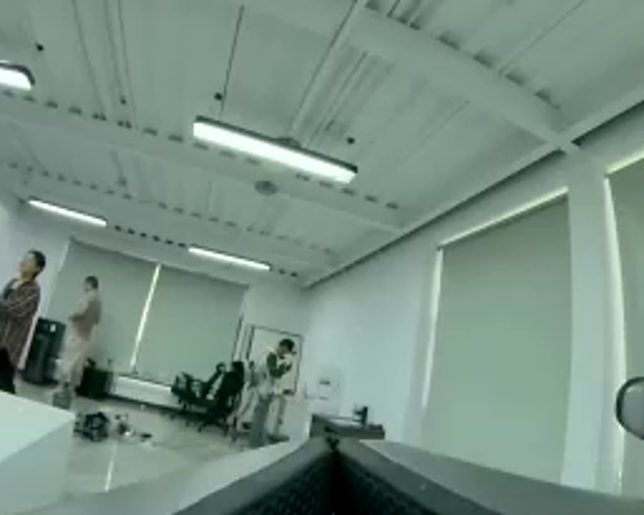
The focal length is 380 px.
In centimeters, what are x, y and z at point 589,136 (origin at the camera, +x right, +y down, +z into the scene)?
(176.9, -80.6, 214.1)

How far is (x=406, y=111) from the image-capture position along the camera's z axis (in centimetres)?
244.4

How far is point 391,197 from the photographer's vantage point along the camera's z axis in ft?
11.866

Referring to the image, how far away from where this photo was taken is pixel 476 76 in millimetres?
1895

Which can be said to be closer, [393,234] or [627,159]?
[627,159]

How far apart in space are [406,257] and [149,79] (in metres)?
2.947

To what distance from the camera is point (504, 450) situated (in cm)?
222.5

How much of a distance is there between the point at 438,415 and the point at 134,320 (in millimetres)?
4370

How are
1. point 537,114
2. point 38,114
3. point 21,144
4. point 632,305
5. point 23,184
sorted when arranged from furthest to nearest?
point 23,184 → point 21,144 → point 38,114 → point 537,114 → point 632,305

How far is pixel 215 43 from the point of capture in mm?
2121

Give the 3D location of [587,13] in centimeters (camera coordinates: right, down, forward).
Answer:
(129.8, -120.9, 144.7)

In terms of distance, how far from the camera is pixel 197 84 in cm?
249.4

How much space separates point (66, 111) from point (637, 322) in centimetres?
451.1

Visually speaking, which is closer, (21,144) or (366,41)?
(366,41)

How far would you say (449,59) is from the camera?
6.077 feet

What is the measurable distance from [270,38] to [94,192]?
3.770 meters

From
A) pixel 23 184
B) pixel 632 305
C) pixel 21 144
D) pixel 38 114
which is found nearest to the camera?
pixel 632 305

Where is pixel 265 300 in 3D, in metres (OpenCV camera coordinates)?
(-0.847, 0.640, 5.622)

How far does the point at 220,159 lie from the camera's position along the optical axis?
10.936 feet

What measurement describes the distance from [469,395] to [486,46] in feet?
7.836

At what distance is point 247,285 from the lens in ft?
18.449

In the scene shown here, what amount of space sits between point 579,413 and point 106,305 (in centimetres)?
566.2

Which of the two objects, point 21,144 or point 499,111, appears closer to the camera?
point 499,111
